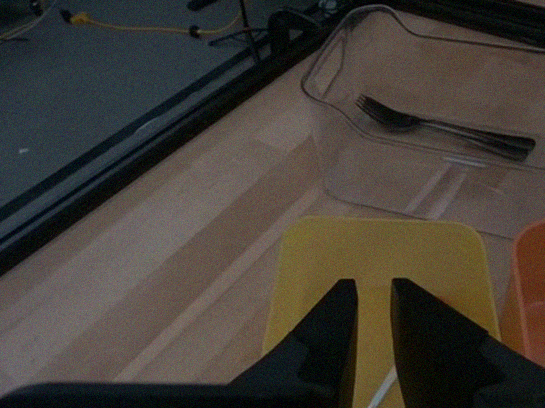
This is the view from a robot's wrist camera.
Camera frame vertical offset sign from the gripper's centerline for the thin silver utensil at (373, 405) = down
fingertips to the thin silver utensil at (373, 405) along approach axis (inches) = 4.8
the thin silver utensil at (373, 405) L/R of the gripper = right
